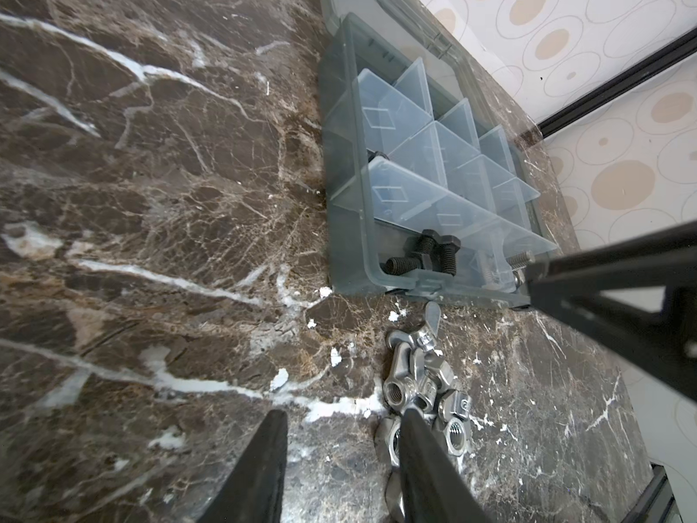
### Which of the spot at pixel (75, 314) or the spot at pixel (257, 331) is the shorter distance from the camera?
The spot at pixel (75, 314)

### What margin of depth does the spot at pixel (298, 147) have over the spot at pixel (176, 77)?
4.5 cm

### What distance is the spot at pixel (638, 448) from the camera at?
50.5 cm

### Camera-to-spot at pixel (383, 441) range?
18.1 cm

### the spot at pixel (75, 291) further than 5 cm from cam
Reply YES or NO.
YES

